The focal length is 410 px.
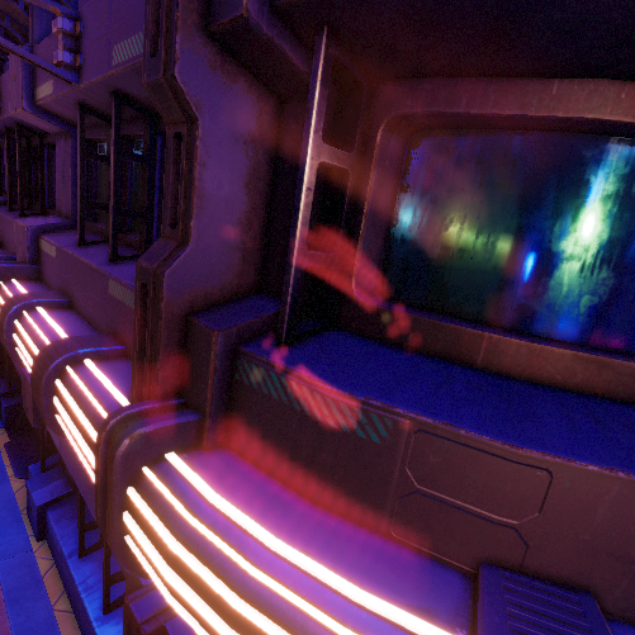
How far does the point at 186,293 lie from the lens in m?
2.49

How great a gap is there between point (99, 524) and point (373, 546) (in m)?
1.67

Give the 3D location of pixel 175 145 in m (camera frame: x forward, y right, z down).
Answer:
(2.50, -0.84, -1.01)

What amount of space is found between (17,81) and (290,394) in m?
6.40

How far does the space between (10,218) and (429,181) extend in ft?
26.9

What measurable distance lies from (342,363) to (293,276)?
0.54 metres

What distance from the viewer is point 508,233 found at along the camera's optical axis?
2.19 meters

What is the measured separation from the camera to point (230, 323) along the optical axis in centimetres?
235

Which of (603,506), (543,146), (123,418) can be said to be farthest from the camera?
(123,418)

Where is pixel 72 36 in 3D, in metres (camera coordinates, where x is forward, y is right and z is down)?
(4.18, -2.35, -2.70)

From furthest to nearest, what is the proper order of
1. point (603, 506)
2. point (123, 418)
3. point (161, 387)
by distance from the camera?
1. point (161, 387)
2. point (123, 418)
3. point (603, 506)

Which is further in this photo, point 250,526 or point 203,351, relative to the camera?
point 203,351

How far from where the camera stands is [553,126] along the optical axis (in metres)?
1.97

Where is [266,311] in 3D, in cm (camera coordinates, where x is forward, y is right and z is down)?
(251, -31, -3)

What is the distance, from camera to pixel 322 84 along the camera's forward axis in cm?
206

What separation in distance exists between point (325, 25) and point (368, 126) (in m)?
0.51

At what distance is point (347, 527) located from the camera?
1.94m

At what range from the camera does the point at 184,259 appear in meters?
2.42

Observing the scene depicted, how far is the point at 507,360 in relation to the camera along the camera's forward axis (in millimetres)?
2063

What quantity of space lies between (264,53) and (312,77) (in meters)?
0.33

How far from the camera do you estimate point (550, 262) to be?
2.12 meters

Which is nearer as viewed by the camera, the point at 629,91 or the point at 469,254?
the point at 629,91
